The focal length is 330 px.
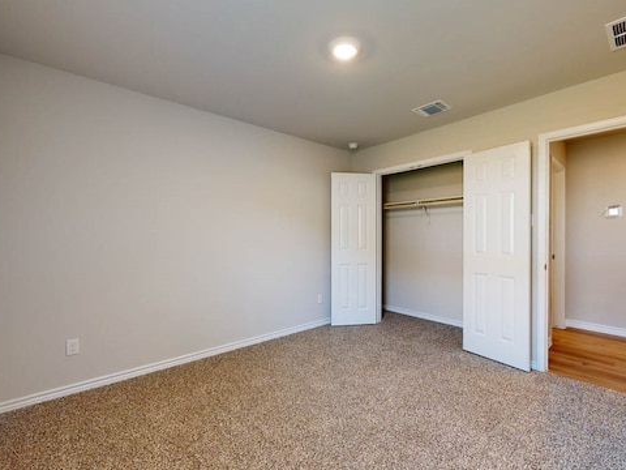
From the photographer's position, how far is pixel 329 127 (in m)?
3.74

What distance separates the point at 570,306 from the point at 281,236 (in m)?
3.86

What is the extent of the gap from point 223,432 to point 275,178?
105 inches

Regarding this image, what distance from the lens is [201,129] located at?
333cm

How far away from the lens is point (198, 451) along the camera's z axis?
1.89m

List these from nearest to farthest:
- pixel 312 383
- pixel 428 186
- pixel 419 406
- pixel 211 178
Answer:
pixel 419 406
pixel 312 383
pixel 211 178
pixel 428 186

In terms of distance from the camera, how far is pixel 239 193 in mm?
3613

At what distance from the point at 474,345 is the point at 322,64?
294cm

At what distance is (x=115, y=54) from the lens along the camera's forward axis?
7.77ft

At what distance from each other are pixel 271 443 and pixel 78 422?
1312 millimetres

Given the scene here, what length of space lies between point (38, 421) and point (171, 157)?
218 centimetres

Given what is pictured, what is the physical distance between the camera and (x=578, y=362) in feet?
9.56

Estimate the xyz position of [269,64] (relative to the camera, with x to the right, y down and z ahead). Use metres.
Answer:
(-0.31, -1.25, 2.42)

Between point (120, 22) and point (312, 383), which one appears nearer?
point (120, 22)

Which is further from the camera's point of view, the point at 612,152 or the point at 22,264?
the point at 612,152

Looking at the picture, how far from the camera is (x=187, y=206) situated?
3256 millimetres

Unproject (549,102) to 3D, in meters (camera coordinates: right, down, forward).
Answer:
(2.10, -1.17, 2.72)

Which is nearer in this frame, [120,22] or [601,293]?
[120,22]

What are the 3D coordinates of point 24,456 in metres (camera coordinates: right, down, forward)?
(-1.58, 1.22, 1.92)

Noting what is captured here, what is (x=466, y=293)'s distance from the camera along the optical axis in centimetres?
330

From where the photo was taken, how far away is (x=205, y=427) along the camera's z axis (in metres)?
2.11

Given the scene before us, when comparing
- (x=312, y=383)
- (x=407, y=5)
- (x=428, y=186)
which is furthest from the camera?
(x=428, y=186)

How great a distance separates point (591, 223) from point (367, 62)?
3652 mm
